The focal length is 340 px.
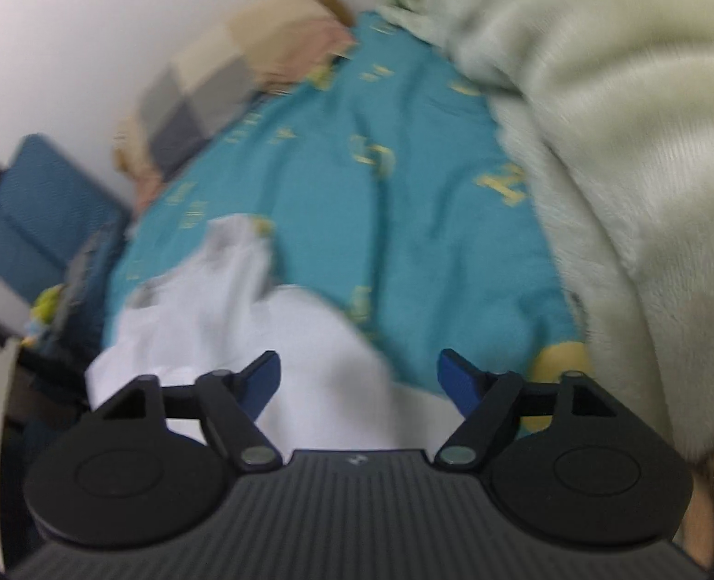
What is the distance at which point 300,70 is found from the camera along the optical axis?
23.96 inches

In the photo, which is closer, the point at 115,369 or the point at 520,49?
the point at 520,49

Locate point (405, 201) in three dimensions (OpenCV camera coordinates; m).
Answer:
(0.045, -0.081, 0.305)

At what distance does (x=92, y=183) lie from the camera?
3.084 ft

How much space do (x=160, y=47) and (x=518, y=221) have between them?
1.119m

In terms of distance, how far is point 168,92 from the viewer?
0.683 m

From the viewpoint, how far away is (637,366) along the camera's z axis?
4.00 inches

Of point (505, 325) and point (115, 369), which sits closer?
point (505, 325)

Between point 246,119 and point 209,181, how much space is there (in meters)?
0.174

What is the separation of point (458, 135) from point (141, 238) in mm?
651

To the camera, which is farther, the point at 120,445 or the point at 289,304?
the point at 289,304

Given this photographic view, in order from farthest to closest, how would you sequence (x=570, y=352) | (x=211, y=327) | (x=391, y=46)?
(x=391, y=46) → (x=211, y=327) → (x=570, y=352)

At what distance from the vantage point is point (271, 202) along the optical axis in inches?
15.70

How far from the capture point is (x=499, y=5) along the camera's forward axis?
0.433 feet

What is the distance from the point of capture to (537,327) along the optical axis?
0.623 ft

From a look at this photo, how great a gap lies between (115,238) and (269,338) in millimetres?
978

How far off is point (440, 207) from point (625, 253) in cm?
19.4

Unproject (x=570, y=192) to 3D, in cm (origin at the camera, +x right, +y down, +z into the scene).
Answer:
(10.2, -4.6, 13.6)

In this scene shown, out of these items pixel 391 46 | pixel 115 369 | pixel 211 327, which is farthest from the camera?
pixel 391 46

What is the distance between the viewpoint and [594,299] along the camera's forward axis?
131mm

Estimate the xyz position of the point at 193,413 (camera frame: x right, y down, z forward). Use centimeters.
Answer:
(-4.6, 3.5, 8.4)

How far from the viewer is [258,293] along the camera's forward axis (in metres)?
0.280

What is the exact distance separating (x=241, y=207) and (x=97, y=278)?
0.684 meters
